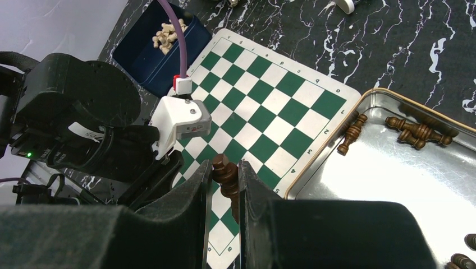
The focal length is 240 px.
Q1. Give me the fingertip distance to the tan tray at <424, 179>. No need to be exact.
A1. approximately 0.26 m

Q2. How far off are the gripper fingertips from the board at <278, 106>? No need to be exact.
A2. approximately 0.27 m

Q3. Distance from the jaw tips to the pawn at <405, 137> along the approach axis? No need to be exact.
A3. approximately 0.10 m

